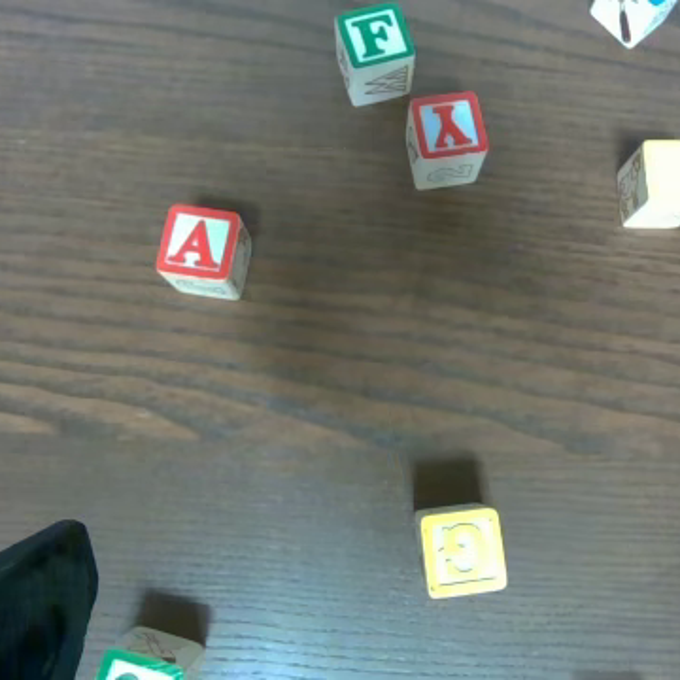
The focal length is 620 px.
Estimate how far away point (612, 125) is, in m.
0.305
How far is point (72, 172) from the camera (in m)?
0.285
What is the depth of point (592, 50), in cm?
31.3
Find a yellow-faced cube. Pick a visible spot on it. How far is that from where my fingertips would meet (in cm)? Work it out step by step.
Where the fingertips would meet: pixel (385, 557), depth ~ 9.5 cm
Yellow-faced cube: pixel (459, 529), depth ~ 23.3 cm
Forward = object depth - fingertip depth = 23.3 - 9.5 = 13.8 cm
Right of the fingertips ~ 2.7 cm
Down from the fingertips ~ 3.8 cm
Total distance = sqrt(forward**2 + right**2 + down**2) = sqrt(13.8**2 + 2.7**2 + 3.8**2) = 14.6 cm
